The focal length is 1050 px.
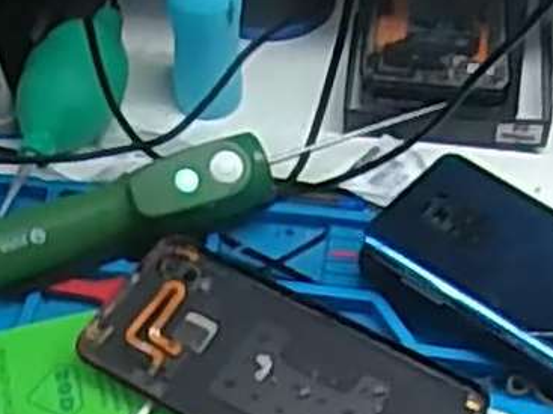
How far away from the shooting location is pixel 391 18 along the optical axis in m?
0.57

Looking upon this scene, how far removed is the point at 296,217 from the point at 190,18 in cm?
10.9

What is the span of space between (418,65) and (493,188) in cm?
9.4

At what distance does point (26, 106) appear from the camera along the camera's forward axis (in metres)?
0.51

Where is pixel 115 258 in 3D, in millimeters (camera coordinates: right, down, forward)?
(-74, 24, 479)

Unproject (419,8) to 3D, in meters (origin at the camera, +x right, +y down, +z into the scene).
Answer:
(0.076, -0.107, 0.584)

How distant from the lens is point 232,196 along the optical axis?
46.6 centimetres

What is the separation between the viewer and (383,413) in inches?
16.50

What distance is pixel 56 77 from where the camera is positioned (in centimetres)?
51.8

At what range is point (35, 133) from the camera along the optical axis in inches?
19.69

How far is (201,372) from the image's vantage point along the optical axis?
0.43 meters

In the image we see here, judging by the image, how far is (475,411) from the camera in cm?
41.9

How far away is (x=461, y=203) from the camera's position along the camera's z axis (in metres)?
0.47

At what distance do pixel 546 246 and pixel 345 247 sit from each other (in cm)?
9.0

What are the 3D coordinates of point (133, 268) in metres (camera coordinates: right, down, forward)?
(-0.063, 0.027, 0.459)
